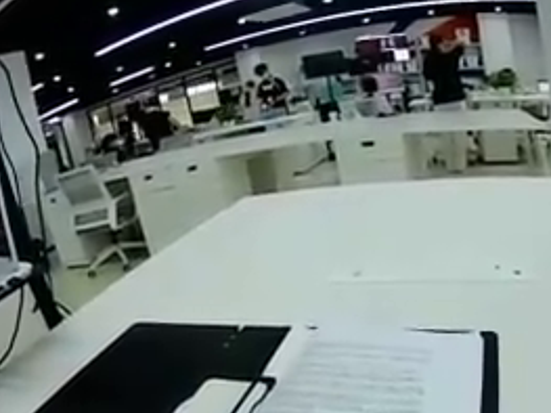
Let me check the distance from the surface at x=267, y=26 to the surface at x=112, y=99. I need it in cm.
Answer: 243.5 cm.
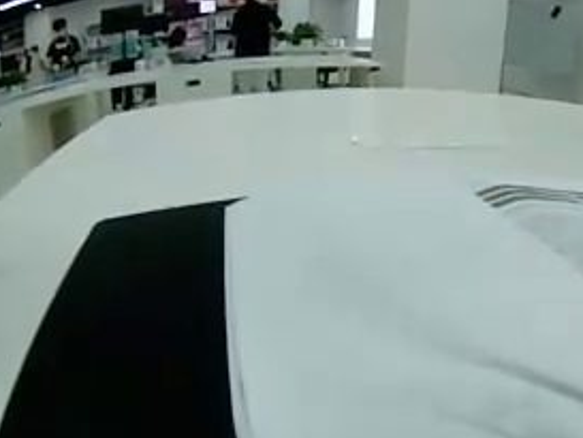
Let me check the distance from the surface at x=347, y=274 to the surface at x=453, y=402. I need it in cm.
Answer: 10.1 cm.
